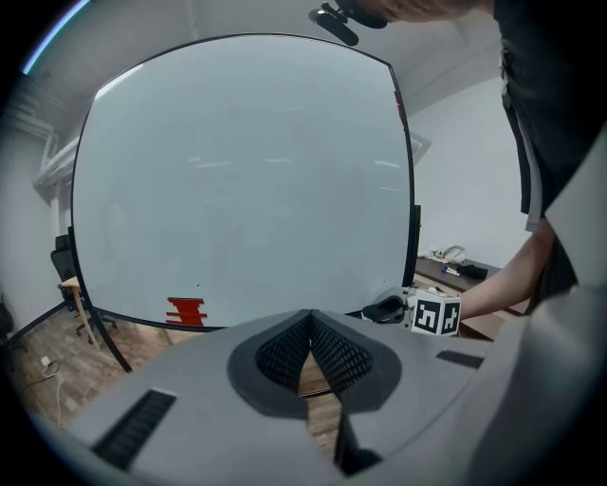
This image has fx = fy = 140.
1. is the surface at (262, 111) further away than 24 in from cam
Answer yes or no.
no
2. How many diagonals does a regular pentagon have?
Five
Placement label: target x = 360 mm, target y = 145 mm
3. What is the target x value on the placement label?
360 mm
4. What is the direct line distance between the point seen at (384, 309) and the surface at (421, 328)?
~4.8 in
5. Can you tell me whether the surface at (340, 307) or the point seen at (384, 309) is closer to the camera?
the point seen at (384, 309)
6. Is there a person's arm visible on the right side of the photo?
Yes
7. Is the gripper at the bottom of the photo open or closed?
Closed, with the fingertips touching
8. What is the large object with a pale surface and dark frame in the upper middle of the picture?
A whiteboard
